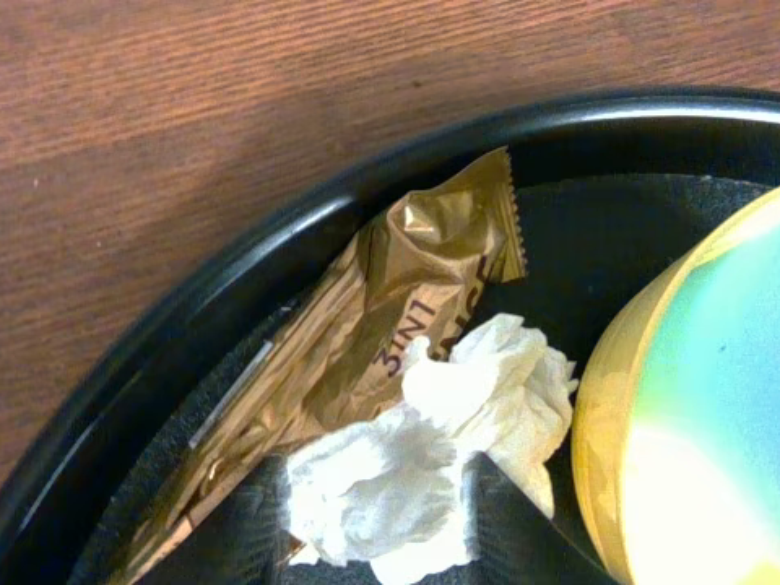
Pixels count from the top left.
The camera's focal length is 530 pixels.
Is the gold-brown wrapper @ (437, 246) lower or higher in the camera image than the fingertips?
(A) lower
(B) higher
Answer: (B)
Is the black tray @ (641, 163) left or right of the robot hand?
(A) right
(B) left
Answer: (A)
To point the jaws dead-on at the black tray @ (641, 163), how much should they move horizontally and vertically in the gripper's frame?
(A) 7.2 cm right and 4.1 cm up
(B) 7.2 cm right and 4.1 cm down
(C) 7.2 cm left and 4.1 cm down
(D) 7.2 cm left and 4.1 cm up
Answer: (A)
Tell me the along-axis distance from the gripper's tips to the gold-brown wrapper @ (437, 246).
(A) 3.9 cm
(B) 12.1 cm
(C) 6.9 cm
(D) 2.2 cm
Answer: (A)
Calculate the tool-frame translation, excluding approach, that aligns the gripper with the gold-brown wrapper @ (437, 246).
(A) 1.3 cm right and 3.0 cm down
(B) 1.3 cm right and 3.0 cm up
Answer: (B)
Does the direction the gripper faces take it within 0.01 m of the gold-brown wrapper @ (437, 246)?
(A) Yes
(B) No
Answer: (B)
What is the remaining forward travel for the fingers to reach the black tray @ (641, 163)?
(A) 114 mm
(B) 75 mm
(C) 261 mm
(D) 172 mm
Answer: (B)
